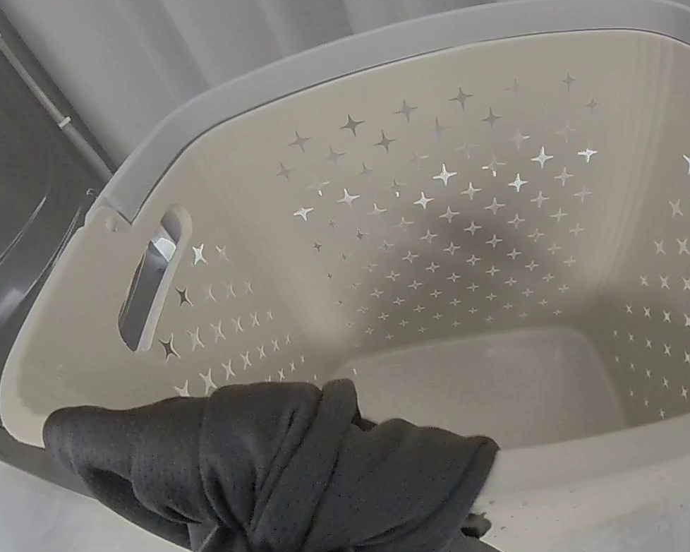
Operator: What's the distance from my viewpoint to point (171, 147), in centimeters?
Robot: 22.3
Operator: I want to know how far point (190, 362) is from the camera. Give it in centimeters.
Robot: 20.3
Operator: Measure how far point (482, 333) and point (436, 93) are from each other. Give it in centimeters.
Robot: 28.7
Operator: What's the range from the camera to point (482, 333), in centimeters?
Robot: 43.4
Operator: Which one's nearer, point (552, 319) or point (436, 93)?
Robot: point (436, 93)
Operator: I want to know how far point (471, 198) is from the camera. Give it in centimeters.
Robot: 30.3
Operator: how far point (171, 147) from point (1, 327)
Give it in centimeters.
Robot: 25.5
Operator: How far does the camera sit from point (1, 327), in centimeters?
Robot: 25.3
